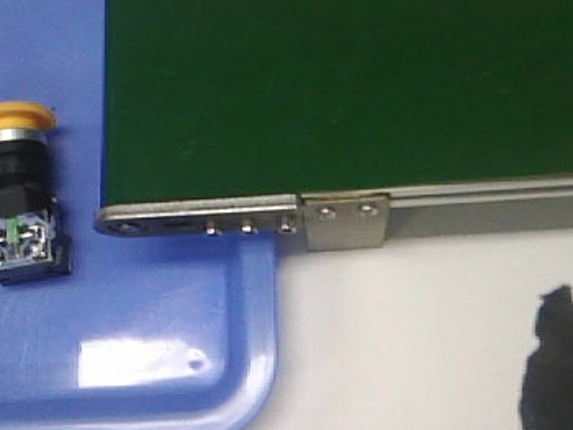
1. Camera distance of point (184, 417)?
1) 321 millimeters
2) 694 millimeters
1)
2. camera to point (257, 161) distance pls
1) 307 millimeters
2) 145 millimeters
1)
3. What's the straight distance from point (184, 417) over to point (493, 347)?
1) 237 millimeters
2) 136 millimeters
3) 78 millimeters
2)
